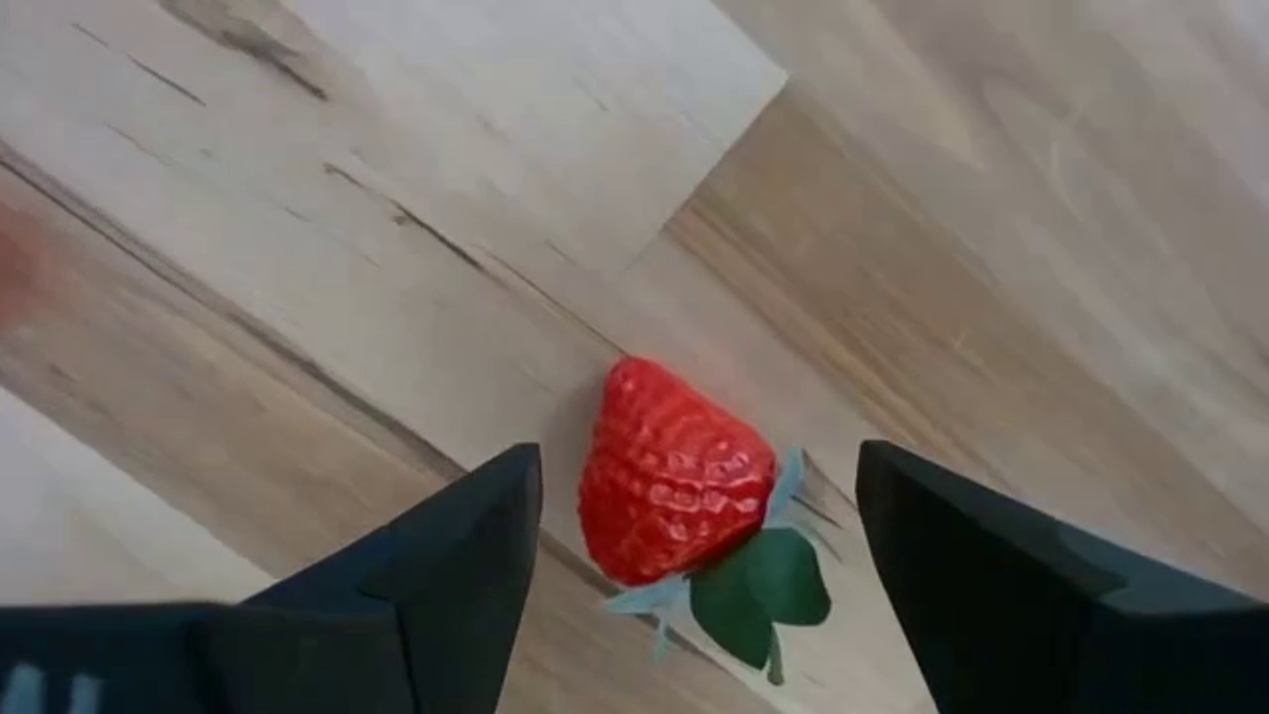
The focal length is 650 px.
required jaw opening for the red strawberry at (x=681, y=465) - 27mm.
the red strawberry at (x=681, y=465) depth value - 91mm.
